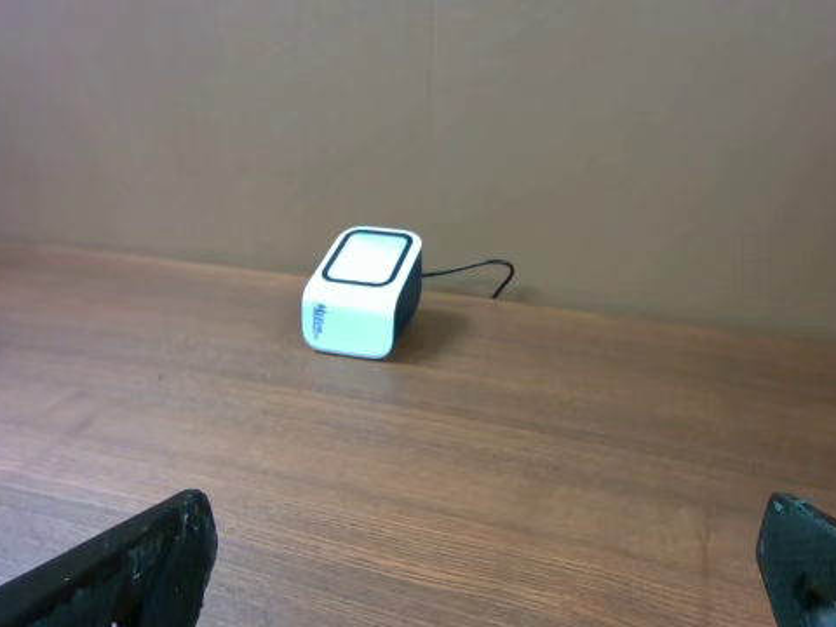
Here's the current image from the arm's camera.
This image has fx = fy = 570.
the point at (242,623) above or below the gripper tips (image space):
below
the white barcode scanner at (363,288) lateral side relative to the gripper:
left
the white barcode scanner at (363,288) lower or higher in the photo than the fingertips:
higher
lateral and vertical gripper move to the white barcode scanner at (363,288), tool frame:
11.6 centimeters to the left; 12.2 centimeters down
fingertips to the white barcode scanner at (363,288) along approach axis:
40.3 centimeters
